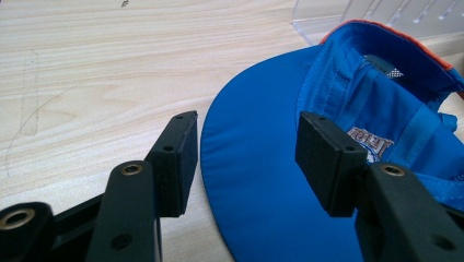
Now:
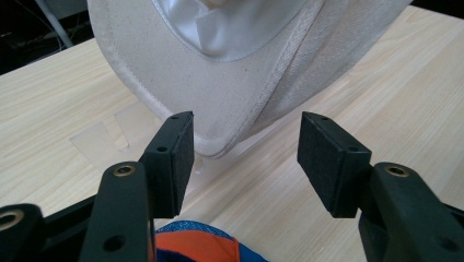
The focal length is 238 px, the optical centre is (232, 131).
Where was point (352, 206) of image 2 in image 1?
on the gripper
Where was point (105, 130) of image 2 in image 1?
out of view
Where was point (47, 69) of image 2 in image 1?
out of view
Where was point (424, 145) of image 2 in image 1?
out of view
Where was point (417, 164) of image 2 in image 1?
out of view
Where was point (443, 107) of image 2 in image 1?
out of view
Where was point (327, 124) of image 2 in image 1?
on the gripper
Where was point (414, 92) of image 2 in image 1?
out of view
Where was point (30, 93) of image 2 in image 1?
out of view
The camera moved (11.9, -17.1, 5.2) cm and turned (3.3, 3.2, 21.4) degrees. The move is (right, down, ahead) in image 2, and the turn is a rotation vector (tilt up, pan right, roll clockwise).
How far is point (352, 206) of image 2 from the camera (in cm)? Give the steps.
Match in image 1: it moves with the camera, so can't triangulate
Depth ~ 8.0 cm
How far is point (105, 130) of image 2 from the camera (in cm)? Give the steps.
Match in image 1: out of view, so can't triangulate
Depth ~ 19.0 cm
